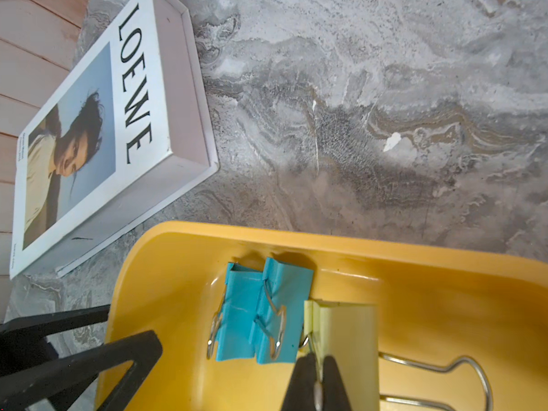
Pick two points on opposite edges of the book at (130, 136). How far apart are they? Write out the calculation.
Physical size ≈ 27.7 cm
Endpoints: (18, 274), (197, 55)
Size in pixels = √((197 − 18)² + (274 − 55)²) = 283 px
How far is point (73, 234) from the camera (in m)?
0.278
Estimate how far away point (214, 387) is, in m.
0.210
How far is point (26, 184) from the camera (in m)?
0.344
